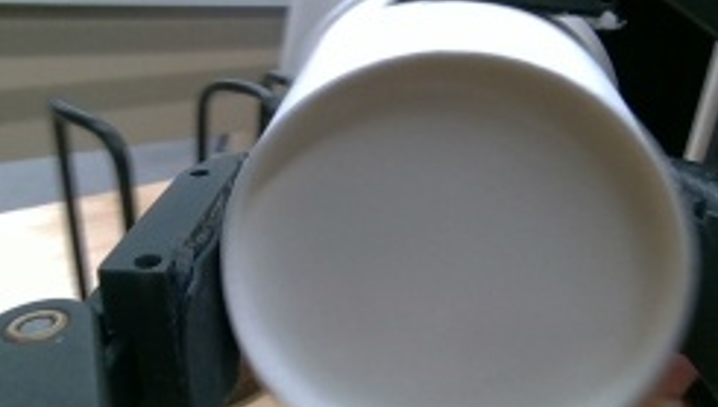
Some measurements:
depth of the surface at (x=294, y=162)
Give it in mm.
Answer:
77mm
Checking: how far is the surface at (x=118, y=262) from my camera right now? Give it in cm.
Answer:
7.5cm
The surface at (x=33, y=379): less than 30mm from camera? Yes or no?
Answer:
no
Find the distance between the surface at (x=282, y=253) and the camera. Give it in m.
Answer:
0.080m
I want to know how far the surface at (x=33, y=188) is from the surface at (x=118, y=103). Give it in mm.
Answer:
362mm
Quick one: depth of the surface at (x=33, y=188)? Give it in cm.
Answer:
170.9cm
